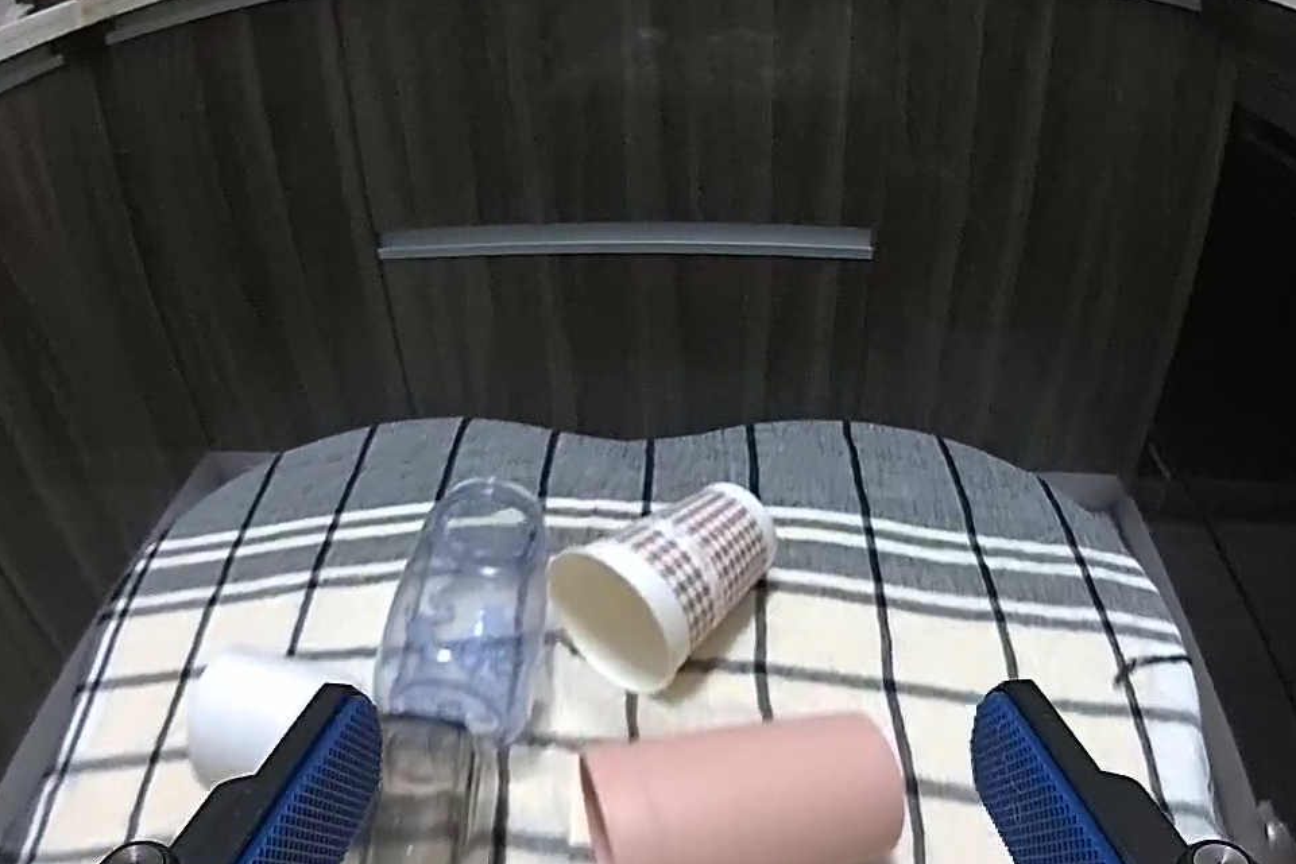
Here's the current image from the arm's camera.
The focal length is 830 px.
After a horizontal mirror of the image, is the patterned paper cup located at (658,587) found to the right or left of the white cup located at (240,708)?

left

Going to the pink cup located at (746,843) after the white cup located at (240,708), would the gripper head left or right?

right

